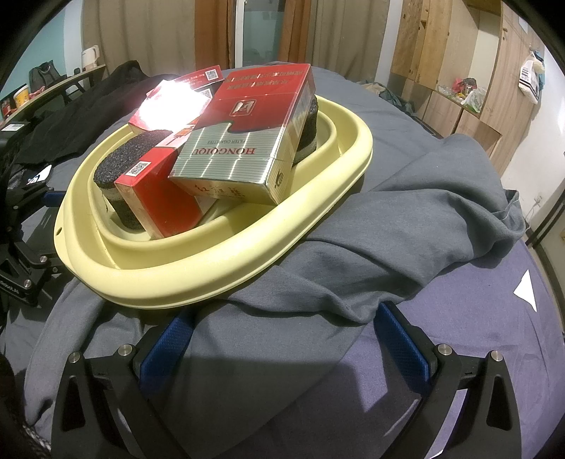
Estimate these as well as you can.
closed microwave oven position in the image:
no closed microwave oven in this image
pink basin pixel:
pink basin not found
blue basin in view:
0
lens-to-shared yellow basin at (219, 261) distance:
0.076 meters
